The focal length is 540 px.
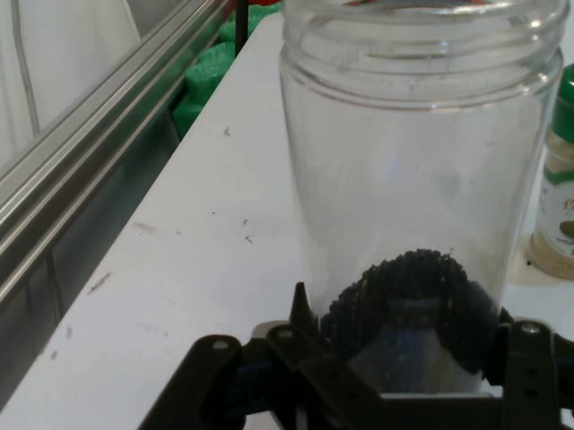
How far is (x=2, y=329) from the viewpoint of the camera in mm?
553

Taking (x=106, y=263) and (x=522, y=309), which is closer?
(x=522, y=309)

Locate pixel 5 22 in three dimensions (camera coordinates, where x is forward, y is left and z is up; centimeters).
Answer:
(56.8, 29.3, 20.0)

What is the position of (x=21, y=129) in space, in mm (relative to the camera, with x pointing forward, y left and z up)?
(586, 285, 92)

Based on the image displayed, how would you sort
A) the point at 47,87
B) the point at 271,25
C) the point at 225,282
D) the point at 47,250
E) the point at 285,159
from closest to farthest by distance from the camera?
the point at 225,282
the point at 285,159
the point at 47,250
the point at 47,87
the point at 271,25

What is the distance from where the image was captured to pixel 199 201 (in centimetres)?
40.3

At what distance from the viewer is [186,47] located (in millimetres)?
780

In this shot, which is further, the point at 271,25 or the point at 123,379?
the point at 271,25

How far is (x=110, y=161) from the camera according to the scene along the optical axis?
0.603 metres

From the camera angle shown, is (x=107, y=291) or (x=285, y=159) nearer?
(x=107, y=291)

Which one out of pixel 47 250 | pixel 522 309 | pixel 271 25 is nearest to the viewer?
pixel 522 309

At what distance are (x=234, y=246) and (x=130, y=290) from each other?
0.070 metres

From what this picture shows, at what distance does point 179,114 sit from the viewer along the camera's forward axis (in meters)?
0.760

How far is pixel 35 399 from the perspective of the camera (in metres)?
0.287

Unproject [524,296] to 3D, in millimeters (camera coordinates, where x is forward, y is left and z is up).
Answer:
(276, -119, -42)

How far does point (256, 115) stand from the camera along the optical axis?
49.5cm

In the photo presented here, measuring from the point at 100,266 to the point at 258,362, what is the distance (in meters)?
0.256

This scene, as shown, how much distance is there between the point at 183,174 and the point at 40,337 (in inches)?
12.16

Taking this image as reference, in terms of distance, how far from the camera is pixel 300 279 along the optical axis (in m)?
0.318

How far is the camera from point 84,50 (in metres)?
0.686

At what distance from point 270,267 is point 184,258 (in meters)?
0.062

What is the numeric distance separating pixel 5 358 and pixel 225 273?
356 millimetres

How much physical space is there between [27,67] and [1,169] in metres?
0.128
